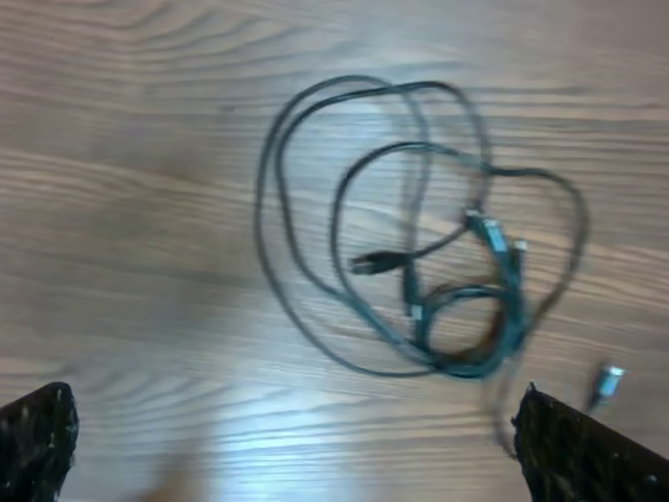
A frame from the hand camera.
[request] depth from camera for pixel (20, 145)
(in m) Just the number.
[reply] 0.314
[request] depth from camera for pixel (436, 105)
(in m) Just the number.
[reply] 0.356
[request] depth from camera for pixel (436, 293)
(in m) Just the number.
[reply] 0.385
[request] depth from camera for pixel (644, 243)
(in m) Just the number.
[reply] 0.407
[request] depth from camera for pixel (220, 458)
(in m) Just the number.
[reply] 0.384
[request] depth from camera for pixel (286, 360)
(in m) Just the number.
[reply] 0.376
